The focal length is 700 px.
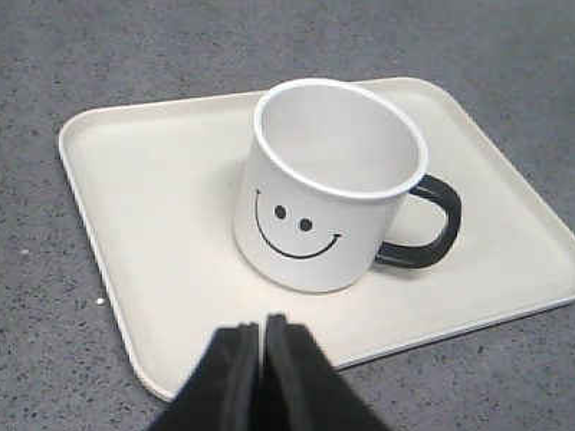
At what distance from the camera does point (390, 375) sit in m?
0.379

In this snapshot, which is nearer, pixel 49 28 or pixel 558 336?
pixel 558 336

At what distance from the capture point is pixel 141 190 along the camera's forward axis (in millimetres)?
427

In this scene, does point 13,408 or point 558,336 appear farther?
point 558,336

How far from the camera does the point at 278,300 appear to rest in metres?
0.390

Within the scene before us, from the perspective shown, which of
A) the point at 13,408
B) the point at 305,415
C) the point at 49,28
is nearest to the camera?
the point at 305,415

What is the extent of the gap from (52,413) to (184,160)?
0.616ft

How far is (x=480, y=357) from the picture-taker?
1.321ft

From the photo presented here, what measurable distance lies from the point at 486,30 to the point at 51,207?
45.7 cm

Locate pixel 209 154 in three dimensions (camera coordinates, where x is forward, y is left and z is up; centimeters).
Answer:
(46.2, 5.2, 4.0)

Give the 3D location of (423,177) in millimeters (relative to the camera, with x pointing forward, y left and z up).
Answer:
(372, -71, 20)

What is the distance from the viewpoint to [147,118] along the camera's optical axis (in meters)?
0.470

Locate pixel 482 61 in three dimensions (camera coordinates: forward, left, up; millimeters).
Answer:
(634, -173, 137)

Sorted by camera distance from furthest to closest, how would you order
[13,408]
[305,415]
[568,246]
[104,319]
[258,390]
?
[568,246] > [104,319] > [13,408] > [258,390] > [305,415]

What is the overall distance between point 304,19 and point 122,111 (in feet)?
0.734

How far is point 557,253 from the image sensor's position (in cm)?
47.5

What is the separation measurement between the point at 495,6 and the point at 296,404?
2.283 feet

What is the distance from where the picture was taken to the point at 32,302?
0.359m

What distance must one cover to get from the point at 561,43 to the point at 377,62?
214 mm

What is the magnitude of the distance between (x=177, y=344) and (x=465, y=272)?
188 mm

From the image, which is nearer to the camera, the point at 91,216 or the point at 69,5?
the point at 91,216

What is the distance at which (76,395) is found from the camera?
0.330 metres

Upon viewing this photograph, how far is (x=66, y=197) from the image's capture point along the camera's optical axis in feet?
1.353
